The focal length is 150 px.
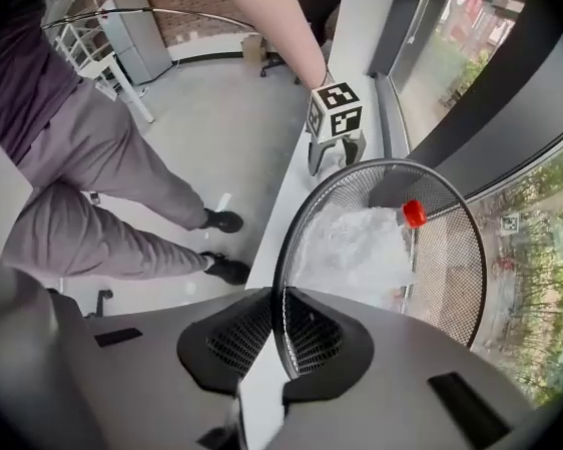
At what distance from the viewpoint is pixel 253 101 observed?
941mm

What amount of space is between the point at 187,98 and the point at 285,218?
1.514 metres

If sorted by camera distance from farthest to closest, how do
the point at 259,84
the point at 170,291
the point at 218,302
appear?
the point at 259,84
the point at 170,291
the point at 218,302

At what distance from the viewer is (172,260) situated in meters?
0.429

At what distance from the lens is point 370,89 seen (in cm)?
50.2

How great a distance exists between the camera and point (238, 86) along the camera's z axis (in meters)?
0.977

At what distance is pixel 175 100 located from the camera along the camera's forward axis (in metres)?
0.963

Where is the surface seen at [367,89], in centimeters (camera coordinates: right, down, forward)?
(40.8, -61.8, 50.0)

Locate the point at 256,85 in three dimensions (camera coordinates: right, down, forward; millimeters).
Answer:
(-196, -1167, 974)

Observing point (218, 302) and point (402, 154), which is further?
point (402, 154)

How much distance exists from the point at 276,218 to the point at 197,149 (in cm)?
88.8

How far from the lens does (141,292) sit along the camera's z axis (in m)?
0.708

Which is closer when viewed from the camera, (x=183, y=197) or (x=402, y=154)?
(x=402, y=154)

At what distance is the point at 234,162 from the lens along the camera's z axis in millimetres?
858

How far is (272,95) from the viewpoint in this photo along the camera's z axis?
94.8 centimetres

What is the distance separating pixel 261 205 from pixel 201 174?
43.9cm

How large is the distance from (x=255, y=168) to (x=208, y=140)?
1.386 ft

